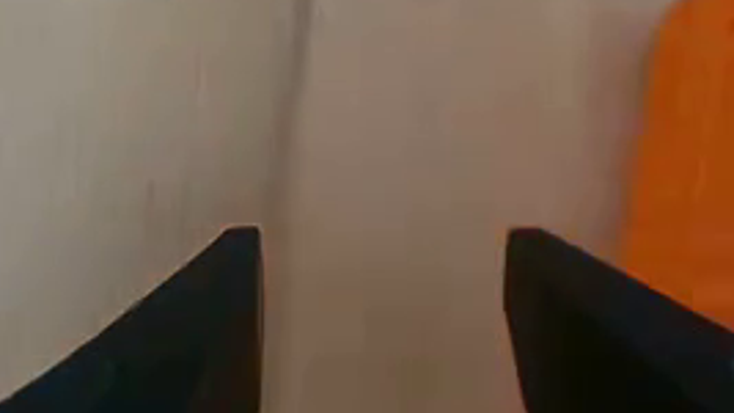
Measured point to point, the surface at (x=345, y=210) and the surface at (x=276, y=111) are 0.02 metres apart.
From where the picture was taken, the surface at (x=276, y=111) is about 0.14 metres away.
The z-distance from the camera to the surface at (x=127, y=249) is 0.14 metres.
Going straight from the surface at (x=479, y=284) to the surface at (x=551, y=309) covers 0.06 metres.
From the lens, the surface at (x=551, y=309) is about 0.09 metres away.
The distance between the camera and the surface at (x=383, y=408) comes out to 0.15 metres.
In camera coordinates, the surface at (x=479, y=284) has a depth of 0.15 metres.
